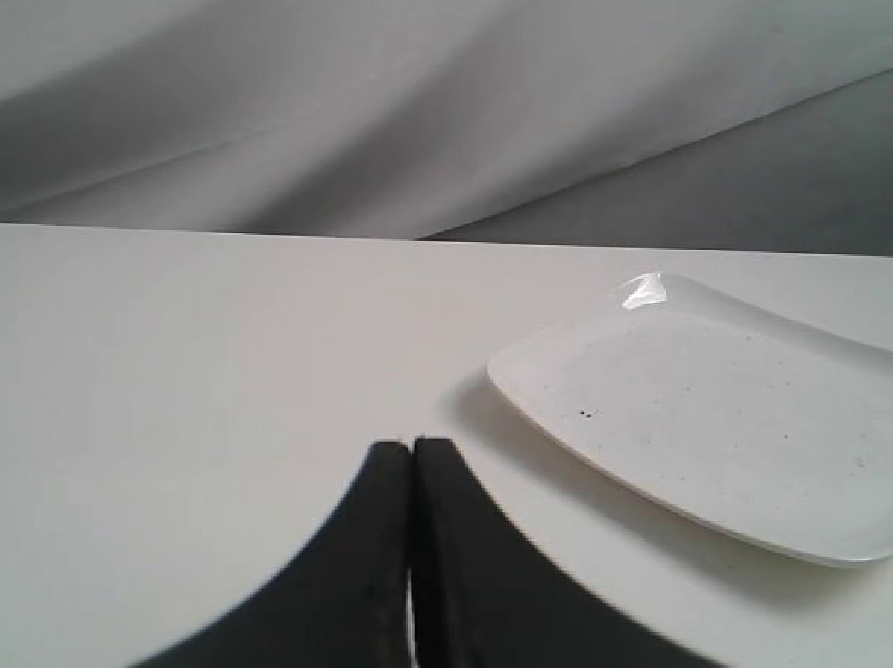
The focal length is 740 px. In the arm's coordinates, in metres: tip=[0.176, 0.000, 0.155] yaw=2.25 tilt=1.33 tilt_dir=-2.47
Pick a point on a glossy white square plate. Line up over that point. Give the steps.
Glossy white square plate: pixel (711, 412)
Going straight down, the gripper lands: below the image
Error right in the image ≈ 0.183 m
Error up in the image ≈ 0.251 m
Image right, in the arm's axes = (cos(yaw), sin(yaw)) = (cos(2.25), sin(2.25)) = (-0.628, 0.778)
Image up, in the arm's axes = (-sin(yaw), cos(yaw)) = (-0.778, -0.628)
Move = error right · image right + error up · image up = 0.183 · (-0.628, 0.778) + 0.251 · (-0.778, -0.628) = (-0.310, -0.015) m
New position = tip + move = (0.176, 0.000) + (-0.310, -0.015) = (-0.134, -0.015) m
Length of the move = √((-0.310)² + (-0.015)²) = 0.310 m
Already lined up (within 0.02 m)? 0.310 ≥ 0.02, so no
